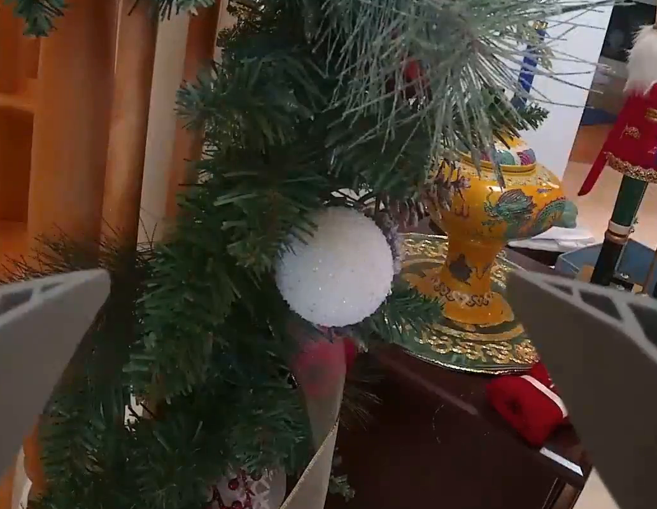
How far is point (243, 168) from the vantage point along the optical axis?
0.30m

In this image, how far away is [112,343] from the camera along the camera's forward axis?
362 millimetres

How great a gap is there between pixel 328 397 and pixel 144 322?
0.599ft

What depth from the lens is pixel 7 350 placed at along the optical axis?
0.273ft

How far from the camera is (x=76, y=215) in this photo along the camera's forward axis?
14.82 inches

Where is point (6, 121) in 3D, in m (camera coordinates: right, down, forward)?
(-0.211, -0.080, 0.381)

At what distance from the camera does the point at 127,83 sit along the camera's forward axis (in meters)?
0.33

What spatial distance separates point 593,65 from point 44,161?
2.12 m

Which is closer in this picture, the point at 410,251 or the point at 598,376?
the point at 598,376

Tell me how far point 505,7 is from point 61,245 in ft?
0.97

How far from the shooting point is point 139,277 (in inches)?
14.20

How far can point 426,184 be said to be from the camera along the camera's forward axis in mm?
287

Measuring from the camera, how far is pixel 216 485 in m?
0.41

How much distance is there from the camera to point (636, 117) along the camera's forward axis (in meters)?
0.62

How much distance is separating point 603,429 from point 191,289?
24.0cm

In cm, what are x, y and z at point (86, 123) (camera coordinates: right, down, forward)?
(-14.5, -7.3, 35.5)

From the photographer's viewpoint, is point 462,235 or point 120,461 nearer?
point 120,461

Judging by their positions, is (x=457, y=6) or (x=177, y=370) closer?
(x=457, y=6)

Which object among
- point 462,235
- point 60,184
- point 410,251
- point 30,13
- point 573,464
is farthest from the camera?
point 410,251

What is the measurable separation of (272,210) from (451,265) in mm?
387

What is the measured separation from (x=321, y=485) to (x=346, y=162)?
0.22m

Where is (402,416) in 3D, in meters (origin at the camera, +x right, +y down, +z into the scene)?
(0.066, 0.146, 0.582)

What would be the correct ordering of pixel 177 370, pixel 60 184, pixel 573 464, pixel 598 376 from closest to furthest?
1. pixel 598 376
2. pixel 177 370
3. pixel 60 184
4. pixel 573 464
